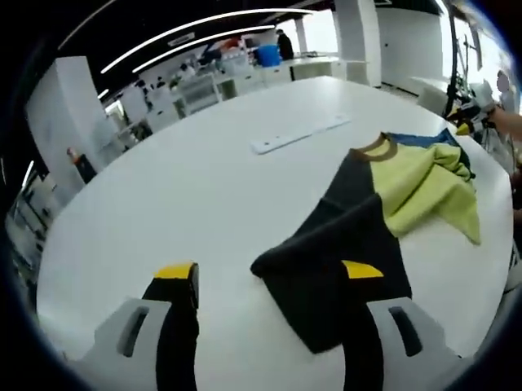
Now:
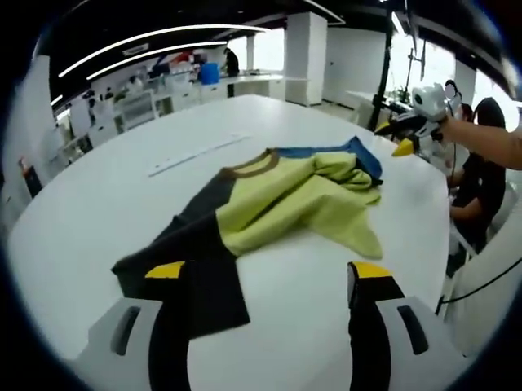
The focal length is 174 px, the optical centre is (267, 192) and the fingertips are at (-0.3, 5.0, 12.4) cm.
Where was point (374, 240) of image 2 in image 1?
[478, 228]
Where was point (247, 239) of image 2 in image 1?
[407, 224]
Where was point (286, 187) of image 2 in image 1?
[423, 174]
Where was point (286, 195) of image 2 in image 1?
[422, 182]
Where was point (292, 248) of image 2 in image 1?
[429, 232]
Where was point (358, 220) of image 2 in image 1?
[471, 209]
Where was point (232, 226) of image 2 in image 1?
[389, 210]
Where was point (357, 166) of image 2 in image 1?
[460, 159]
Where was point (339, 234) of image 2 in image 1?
[458, 220]
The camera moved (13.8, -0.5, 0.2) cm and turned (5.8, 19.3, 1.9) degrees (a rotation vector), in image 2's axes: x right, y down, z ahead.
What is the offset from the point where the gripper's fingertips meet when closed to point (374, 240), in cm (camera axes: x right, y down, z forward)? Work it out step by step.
Match in image 1: (478, 228)
Lens distortion: too large to triangulate
Depth ≈ 20.6 cm
Right of the camera ≈ 15.2 cm
Down from the camera ≈ 6.9 cm
From the fingertips = (right, down, depth) − fingertips = (15.2, 6.9, 20.6) − (-0.3, 5.0, 12.4) = (15.5, 1.9, 8.2) cm
Is that point where the fingertips would close? no
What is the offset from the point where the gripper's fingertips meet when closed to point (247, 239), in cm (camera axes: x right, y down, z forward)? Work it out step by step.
Match in image 1: (407, 224)
Lens distortion: too large to triangulate
Depth ≈ 20.9 cm
Right of the camera ≈ -2.5 cm
Down from the camera ≈ 5.9 cm
From the fingertips = (right, down, depth) − fingertips = (-2.5, 5.9, 20.9) − (-0.3, 5.0, 12.4) = (-2.2, 0.9, 8.5) cm
Is that point where the fingertips would close? no
